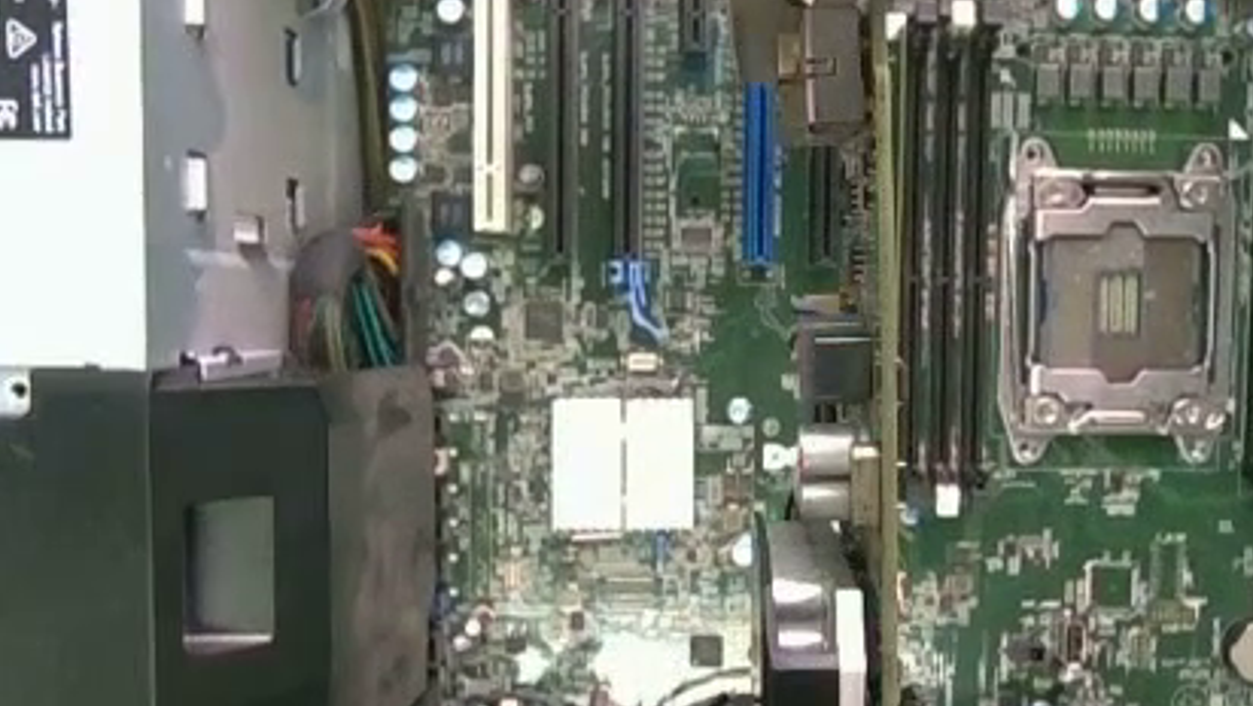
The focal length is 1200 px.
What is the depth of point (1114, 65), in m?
0.377
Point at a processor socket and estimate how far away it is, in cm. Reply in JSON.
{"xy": [1114, 290], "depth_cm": 38.2}
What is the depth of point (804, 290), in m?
0.379
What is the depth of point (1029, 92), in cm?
37.8
